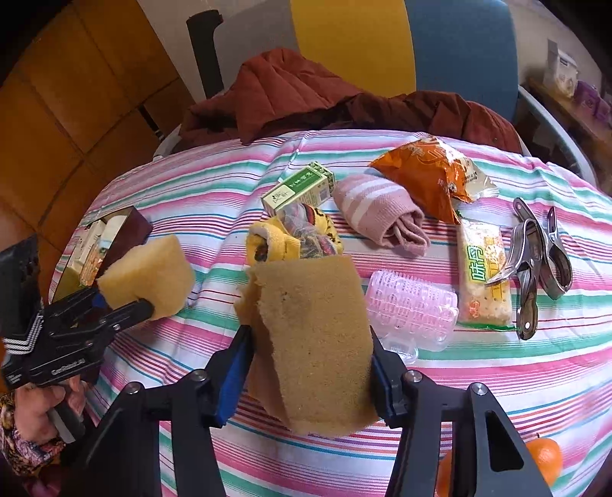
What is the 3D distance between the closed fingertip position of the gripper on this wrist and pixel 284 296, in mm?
45

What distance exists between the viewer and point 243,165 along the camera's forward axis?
31.5 cm

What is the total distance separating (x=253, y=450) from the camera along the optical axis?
0.134 meters

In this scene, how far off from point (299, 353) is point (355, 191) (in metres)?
0.143

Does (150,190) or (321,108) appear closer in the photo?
(321,108)

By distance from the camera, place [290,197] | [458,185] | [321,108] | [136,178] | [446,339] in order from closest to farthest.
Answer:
[446,339] → [458,185] → [290,197] → [321,108] → [136,178]

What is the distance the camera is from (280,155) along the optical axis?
307 millimetres

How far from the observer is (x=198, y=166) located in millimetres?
360

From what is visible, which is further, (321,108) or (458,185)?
(321,108)

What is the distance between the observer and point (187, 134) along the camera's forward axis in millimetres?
431

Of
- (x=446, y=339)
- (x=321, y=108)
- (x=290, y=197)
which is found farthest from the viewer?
(x=321, y=108)

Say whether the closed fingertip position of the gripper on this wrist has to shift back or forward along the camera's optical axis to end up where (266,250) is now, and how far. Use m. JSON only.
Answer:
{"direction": "forward", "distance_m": 0.044}

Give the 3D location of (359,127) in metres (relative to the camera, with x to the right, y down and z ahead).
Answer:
(0.101, -0.255, 0.369)

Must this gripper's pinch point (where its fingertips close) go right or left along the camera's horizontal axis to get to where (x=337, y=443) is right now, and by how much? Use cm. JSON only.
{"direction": "right", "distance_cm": 2.2}

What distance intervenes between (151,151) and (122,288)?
1218mm

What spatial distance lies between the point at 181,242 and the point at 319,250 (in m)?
0.194

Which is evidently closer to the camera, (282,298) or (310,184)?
(282,298)

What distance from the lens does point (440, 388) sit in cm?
6.6

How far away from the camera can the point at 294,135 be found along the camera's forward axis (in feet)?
1.098

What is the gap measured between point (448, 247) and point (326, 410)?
0.170 m

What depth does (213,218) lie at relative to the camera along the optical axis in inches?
10.78

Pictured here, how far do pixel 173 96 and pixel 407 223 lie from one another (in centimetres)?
147.4

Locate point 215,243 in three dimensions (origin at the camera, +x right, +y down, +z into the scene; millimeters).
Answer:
(-104, -27, 259)

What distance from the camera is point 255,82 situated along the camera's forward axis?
12.05 inches

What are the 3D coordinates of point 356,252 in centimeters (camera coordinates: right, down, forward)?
(4.4, -1.3, 19.9)

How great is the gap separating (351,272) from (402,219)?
95 mm

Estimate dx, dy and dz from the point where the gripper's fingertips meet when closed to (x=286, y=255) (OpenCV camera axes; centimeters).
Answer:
(-1.3, -4.4, 3.2)
